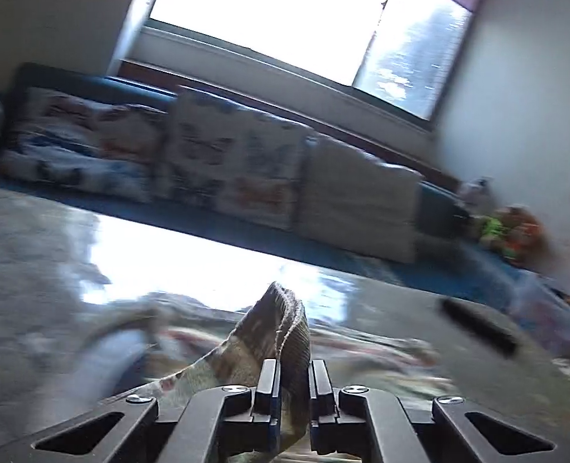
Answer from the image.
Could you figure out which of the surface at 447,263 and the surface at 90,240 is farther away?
the surface at 447,263
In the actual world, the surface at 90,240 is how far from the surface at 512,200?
2.18 m
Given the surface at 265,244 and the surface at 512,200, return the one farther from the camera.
the surface at 512,200
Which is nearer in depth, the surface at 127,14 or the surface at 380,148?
the surface at 127,14
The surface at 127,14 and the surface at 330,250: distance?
1.36 m
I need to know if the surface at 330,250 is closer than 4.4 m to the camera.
yes
